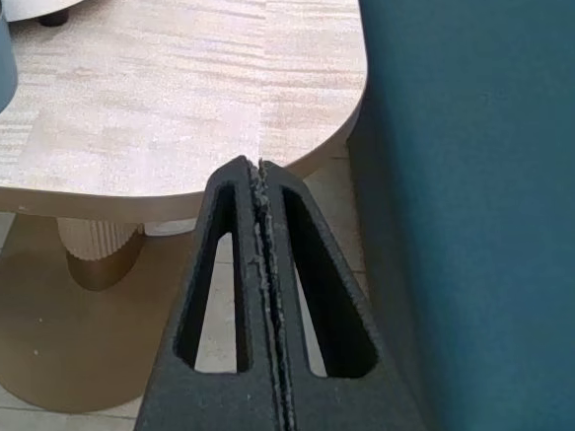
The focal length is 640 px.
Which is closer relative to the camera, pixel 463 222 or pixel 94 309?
pixel 463 222

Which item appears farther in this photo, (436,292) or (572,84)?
(572,84)

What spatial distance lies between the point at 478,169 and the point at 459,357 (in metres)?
0.258

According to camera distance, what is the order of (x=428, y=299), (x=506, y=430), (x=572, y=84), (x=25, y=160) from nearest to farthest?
1. (x=25, y=160)
2. (x=506, y=430)
3. (x=428, y=299)
4. (x=572, y=84)

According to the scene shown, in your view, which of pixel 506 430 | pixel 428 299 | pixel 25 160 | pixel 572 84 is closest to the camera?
pixel 25 160

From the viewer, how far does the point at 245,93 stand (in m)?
0.368

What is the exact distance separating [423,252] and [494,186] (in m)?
0.128

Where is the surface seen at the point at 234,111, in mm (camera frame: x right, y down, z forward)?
(-31, -59, 358)

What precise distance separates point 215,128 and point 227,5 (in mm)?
127

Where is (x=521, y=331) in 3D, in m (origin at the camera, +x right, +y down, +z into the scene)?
(0.215, 0.109, 0.626)

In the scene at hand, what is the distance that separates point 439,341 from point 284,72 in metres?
0.361

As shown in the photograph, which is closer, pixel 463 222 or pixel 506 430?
pixel 506 430

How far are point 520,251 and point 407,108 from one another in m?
0.250

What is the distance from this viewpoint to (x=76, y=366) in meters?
0.947

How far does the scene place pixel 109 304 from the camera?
102.3cm

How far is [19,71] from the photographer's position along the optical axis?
1.224ft

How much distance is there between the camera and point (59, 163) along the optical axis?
1.063 feet

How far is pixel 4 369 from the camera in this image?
0.929 meters

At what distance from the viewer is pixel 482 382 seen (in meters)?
0.590

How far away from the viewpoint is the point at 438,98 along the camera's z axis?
0.869m

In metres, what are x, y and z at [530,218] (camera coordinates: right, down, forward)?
(0.260, 0.003, 0.730)

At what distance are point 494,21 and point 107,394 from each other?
2.699ft

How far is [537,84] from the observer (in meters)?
0.909
